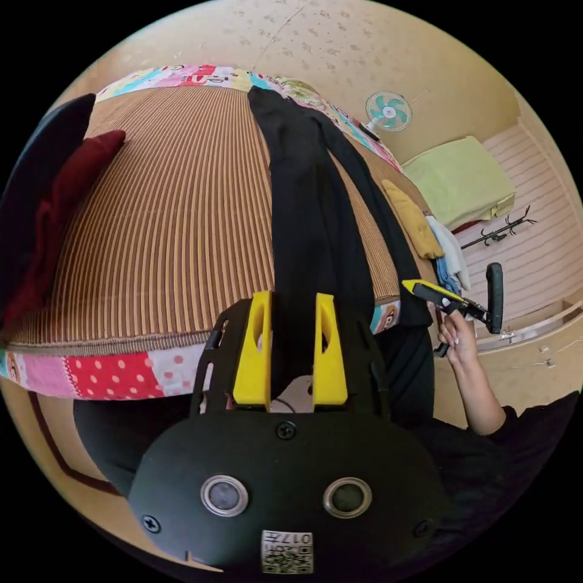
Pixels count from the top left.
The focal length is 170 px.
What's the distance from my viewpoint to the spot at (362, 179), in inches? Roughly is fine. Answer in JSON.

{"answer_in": 19}

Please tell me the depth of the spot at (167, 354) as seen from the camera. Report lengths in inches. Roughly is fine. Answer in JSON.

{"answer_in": 7}

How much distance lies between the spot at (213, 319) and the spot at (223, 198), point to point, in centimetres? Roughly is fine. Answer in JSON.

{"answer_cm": 21}

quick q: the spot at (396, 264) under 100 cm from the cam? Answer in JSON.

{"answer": true}

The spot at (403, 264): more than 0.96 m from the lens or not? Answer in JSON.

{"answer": false}

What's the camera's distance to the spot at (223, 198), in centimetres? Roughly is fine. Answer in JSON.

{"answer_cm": 26}

